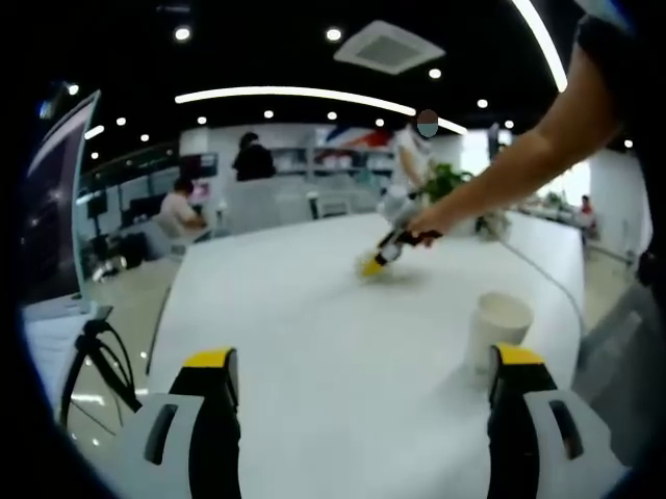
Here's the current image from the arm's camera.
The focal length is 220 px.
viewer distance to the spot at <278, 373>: 25 centimetres
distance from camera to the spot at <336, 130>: 521 centimetres
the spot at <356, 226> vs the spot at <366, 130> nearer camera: the spot at <356, 226>
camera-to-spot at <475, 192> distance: 34 centimetres
